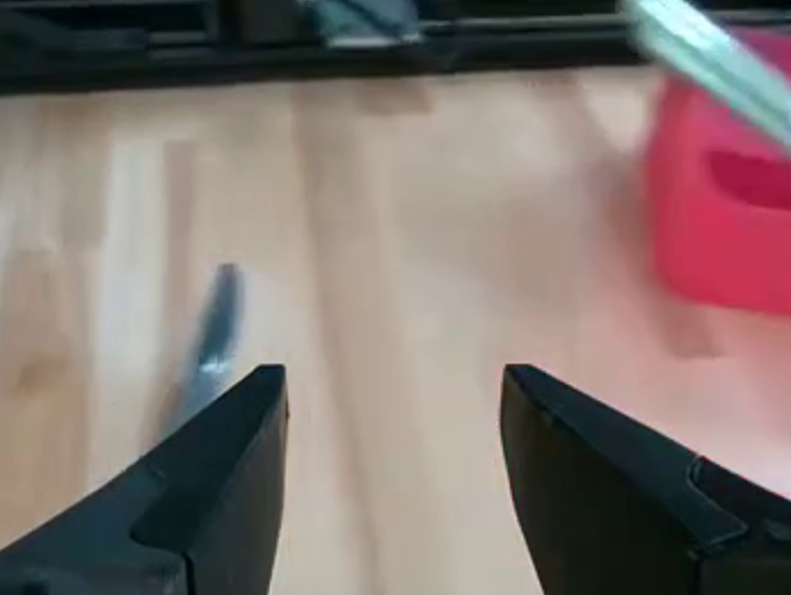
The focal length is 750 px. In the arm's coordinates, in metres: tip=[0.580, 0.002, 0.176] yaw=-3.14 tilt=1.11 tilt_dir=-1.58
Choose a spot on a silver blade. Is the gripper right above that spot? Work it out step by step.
Silver blade: at (211, 360)
Where the gripper would land: below the image
Error right in the image ≈ -0.059 m
Error up in the image ≈ 0.121 m
Image right, in the arm's axes = (cos(yaw), sin(yaw)) = (cos(-3.14), sin(-3.14)) = (-1.000, -0.002)
Image up, in the arm's axes = (-sin(yaw), cos(yaw)) = (0.002, -1.000)
Move = error right × image right + error up × image up = -0.059 × (-1.000, -0.002) + 0.121 × (0.002, -1.000) = (0.059, -0.121) m
New position = tip + move = (0.580, 0.002) + (0.059, -0.121) = (0.639, -0.119) m
Distance to move = √(0.059² + (-0.121)²) = 0.135 m
Lined up (within 0.02 m)? 0.135 ≥ 0.02, so no
